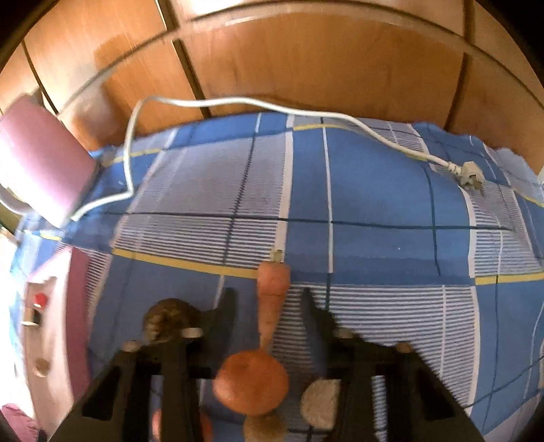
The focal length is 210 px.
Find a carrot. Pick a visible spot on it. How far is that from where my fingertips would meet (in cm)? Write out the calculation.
Where the fingertips would meet: pixel (269, 295), depth: about 12.9 cm
Carrot: pixel (272, 273), depth: about 12.7 cm
Ahead = object depth - fingertip depth = 12.7 - 12.9 = -0.2 cm
Right of the fingertips: about 0.2 cm
Down from the fingertips: about -1.4 cm
Straight-line distance = sqrt(ahead^2 + right^2 + down^2) = sqrt((-0.2)^2 + 0.2^2 + (-1.4)^2) = 1.4 cm
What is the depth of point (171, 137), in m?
0.253
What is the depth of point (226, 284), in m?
0.144
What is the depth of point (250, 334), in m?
0.126
